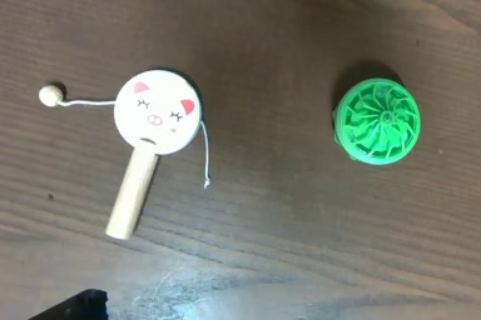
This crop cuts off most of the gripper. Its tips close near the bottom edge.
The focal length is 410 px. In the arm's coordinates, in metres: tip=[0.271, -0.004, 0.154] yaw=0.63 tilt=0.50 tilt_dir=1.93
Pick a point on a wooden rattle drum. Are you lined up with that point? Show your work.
Wooden rattle drum: at (157, 105)
Spot straight below the gripper: (258, 227)
Error right in the picture: about -0.061 m
Error up in the picture: about 0.074 m
Picture right, in the arm's axes = (cos(yaw), sin(yaw)) = (cos(0.63), sin(0.63)) = (0.808, 0.589)
Picture up, in the arm's axes = (-sin(yaw), cos(yaw)) = (-0.589, 0.808)
Move = error right * picture right + error up * picture up = -0.061 * (0.808, 0.589) + 0.074 * (-0.589, 0.808) = (-0.093, 0.024) m
Goal = tip + move = (0.271, -0.004) + (-0.093, 0.024) = (0.178, 0.020) m
Length of the move = sqrt((-0.093)^2 + 0.024^2) = 0.096 m
Lined up (within 0.02 m)? 0.096 >= 0.02, so no
